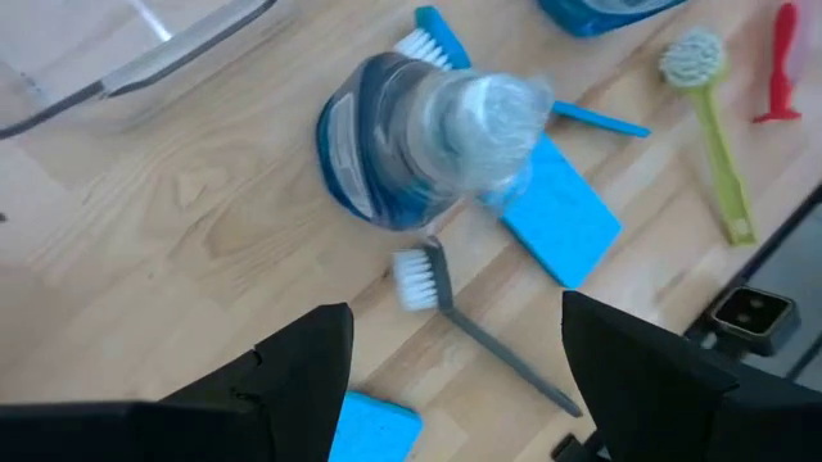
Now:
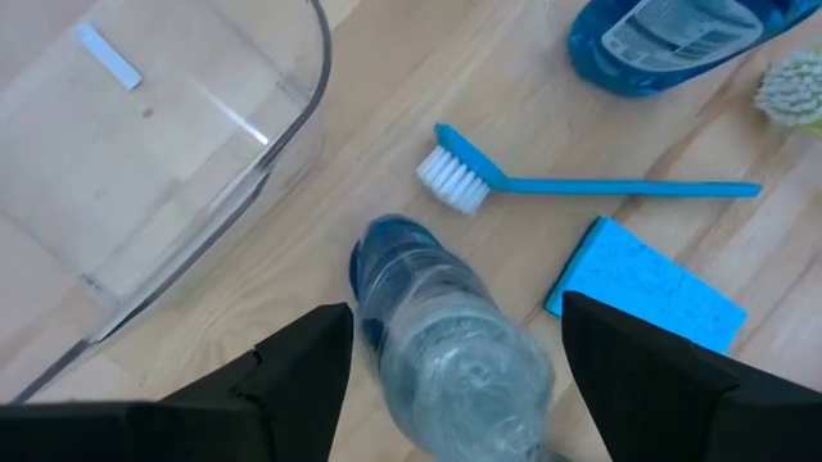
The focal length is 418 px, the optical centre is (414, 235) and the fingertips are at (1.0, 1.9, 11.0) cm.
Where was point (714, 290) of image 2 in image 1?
[604, 206]
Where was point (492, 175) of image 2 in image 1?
[461, 62]
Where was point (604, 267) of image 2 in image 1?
[533, 170]
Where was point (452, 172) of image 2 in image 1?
[428, 52]
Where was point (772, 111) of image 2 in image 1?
[669, 72]
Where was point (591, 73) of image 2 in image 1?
[549, 3]
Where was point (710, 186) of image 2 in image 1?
[618, 123]
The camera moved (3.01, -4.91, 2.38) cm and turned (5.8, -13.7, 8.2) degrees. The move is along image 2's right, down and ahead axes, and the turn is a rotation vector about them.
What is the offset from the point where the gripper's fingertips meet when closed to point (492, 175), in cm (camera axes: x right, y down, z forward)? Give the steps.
In image 1: (461, 62)
Lens distortion: small
Without the rotation = (461, 62) rotated by (-5.8, 13.7, -8.2) degrees = (540, 90)
Disparity in y = 90 - 175 = -85 px
Pixels from centre = 90 - 235 = -145 px
Depth = (focal length * move down - pixels from centre * move ahead) / disparity = (418 * (-4.91) - (-145) * 2.38) / (-85) = (-2052.38 - (-345.1)) / (-85) = -1707.28 / (-85) = 20.1 cm
Right of the camera = (x - centre x) * depth / focal length = (492 - 414) * 20.1 / 418 = 3.8 cm
Down from the camera = (y - centre y) * depth / focal length = (175 - 235) * 20.1 / 418 = -2.9 cm
From the fingertips = (right, down, depth) - fingertips = (3.8, -2.9, 20.1) - (1.0, 1.9, 11.0) = (2.8, -4.8, 9.1) cm
Is that point where the fingertips would close? no
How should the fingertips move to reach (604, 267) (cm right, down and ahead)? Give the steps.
In image 1: (533, 170)
Lens distortion: small
Without the rotation = (533, 170) rotated by (-5.8, 13.7, -8.2) degrees = (640, 183)
Disparity in y = 183 - 267 = -84 px
Pixels from centre = 183 - 235 = -52 px
Depth = (focal length * move down - pixels from centre * move ahead) / disparity = (418 * (-4.91) - (-52) * 2.38) / (-84) = (-2052.38 - (-123.76)) / (-84) = -1928.62 / (-84) = 23.0 cm
Right of the camera = (x - centre x) * depth / focal length = (604 - 414) * 23.0 / 418 = 10.5 cm
Down from the camera = (y - centre y) * depth / focal length = (267 - 235) * 23.0 / 418 = 1.8 cm
From the fingertips = (right, down, depth) - fingertips = (10.5, 1.8, 23.0) - (1.0, 1.9, 11.0) = (9.5, -0.1, 12.0) cm
Is that point where the fingertips would close? no
